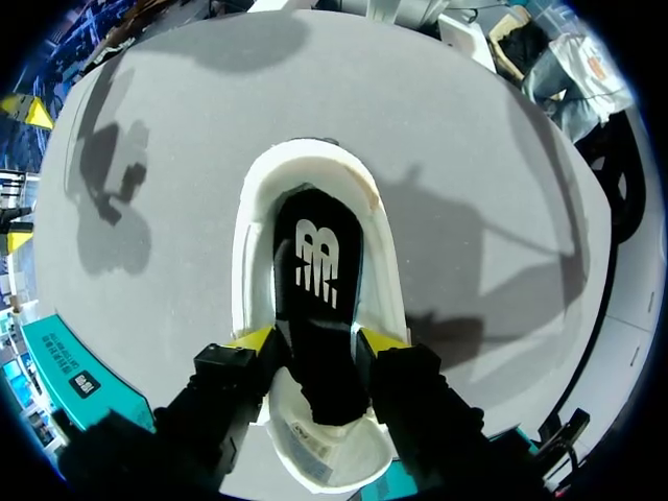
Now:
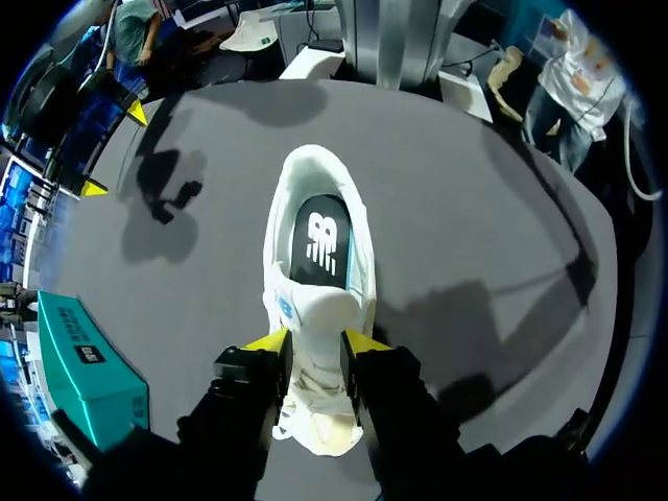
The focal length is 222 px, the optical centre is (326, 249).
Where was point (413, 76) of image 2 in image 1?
[412, 14]
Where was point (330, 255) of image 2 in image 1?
[329, 282]
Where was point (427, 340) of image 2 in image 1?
[434, 346]
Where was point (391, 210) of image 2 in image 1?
[404, 193]
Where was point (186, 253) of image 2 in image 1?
[144, 261]
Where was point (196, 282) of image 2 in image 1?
[163, 297]
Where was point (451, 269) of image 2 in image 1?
[467, 269]
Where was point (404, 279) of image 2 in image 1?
[416, 283]
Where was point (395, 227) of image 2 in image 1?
[408, 217]
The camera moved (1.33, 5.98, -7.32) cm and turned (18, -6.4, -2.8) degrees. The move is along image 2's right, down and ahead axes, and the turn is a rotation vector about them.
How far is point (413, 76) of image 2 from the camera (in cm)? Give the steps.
Match in image 1: (412, 14)
Lens distortion: too large to triangulate
Depth by eye ≈ 49.7 cm
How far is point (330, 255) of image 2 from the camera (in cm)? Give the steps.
Match in image 1: (329, 282)
Lens distortion: small
Without the rotation = (329, 282) rotated by (-18, 6.4, 2.8) degrees = (352, 361)
Parallax in y = 361 − 255 = 106 px
Pixels from centre = 361 − 249 = 112 px
Depth = (focal length × move down − pixels from centre × move ahead) ÷ parallax = (222 × 5.98 − 112 × (-7.32)) ÷ 106 = (1327.56 − (-819.84)) ÷ 106 = 2147.4 ÷ 106 = 20.3 cm
